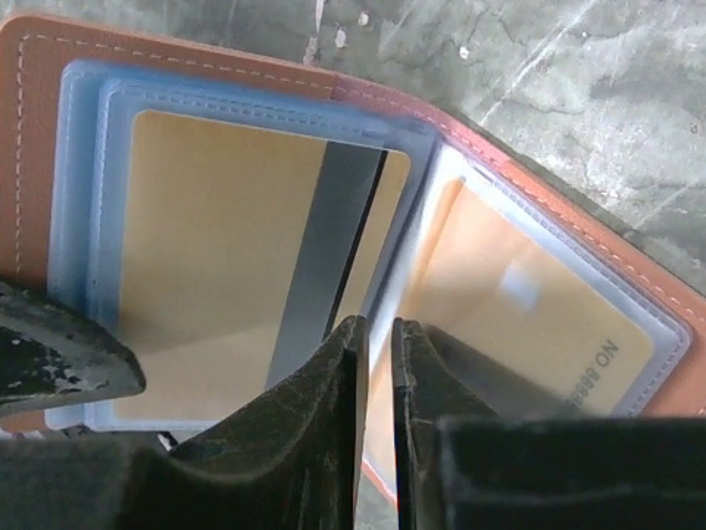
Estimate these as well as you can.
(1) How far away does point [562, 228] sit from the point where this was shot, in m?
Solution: 0.12
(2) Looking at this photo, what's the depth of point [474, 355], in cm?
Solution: 14
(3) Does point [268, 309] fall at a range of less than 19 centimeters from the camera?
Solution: Yes.
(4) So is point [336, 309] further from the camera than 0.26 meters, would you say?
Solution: No.
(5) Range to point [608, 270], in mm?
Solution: 113
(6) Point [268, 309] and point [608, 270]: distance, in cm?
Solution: 8
